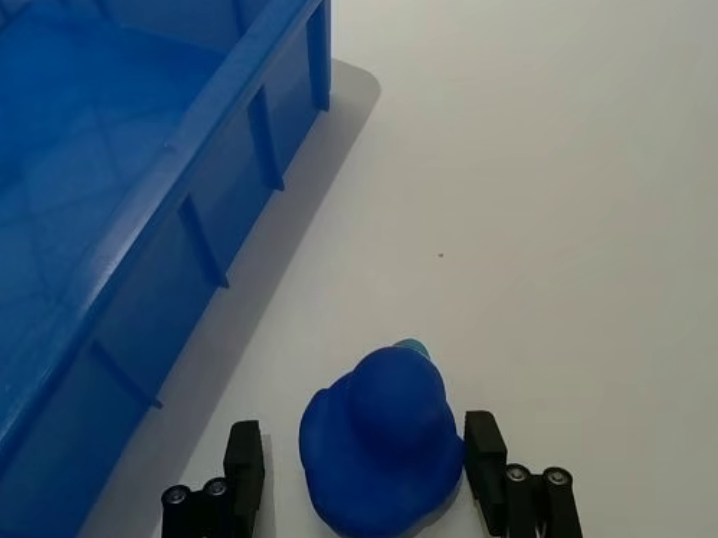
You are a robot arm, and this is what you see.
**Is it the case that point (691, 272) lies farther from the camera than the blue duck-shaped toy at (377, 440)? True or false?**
true

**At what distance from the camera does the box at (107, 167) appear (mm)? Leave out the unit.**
228

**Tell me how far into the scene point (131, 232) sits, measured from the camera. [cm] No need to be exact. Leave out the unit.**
13

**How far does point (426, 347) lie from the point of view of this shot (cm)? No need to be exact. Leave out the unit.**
20

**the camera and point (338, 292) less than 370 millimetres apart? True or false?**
true

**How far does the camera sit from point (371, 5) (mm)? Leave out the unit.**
286

